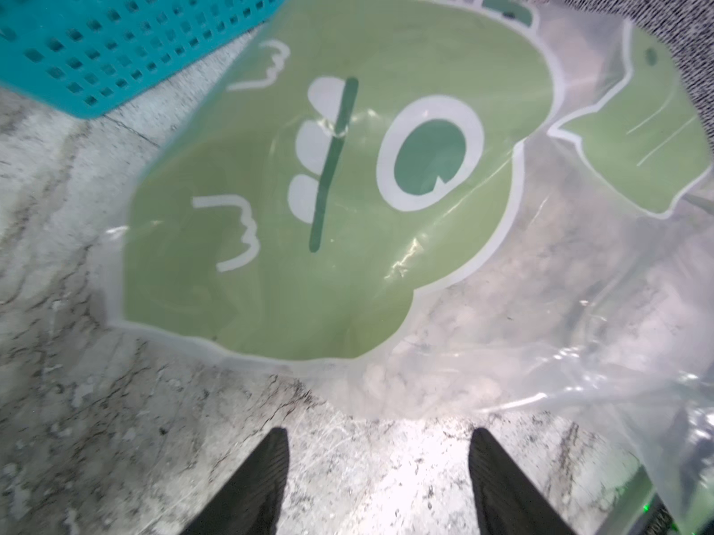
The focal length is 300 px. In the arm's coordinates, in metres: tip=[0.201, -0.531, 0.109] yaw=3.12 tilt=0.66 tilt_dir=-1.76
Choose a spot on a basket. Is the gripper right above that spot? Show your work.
Basket: at (80, 54)
Spot straight below the gripper: (354, 385)
Gap right in the image ≈ -0.152 m
Gap up in the image ≈ 0.169 m
Image right, in the arm's axes = (cos(yaw), sin(yaw)) = (cos(3.12), sin(3.12)) = (-1.000, 0.022)
Image up, in the arm's axes = (-sin(yaw), cos(yaw)) = (-0.022, -1.000)
Move = gap right × image right + gap up × image up = -0.152 × (-1.000, 0.022) + 0.169 × (-0.022, -1.000) = (0.148, -0.172) m
New position = tip + move = (0.201, -0.531) + (0.148, -0.172) = (0.349, -0.703) m
Length of the move = √(0.148² + (-0.172)²) = 0.227 m
Lined up (within 0.02 m)? 0.227 ≥ 0.02, so no
